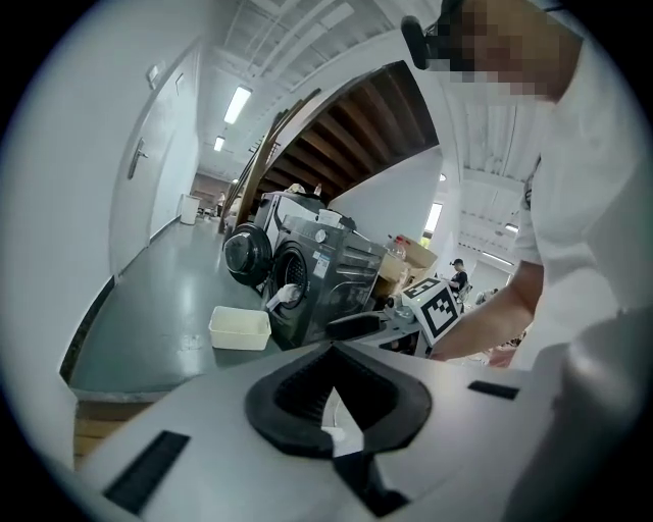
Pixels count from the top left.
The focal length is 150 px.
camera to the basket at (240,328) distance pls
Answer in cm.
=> ~95.6cm.
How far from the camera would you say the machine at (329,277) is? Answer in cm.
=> ~72.9cm.
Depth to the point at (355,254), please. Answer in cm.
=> ~80.6cm.
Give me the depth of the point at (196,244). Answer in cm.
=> ~220.1cm.
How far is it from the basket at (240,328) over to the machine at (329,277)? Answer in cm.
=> ~77.5cm.
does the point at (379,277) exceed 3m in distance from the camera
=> No.
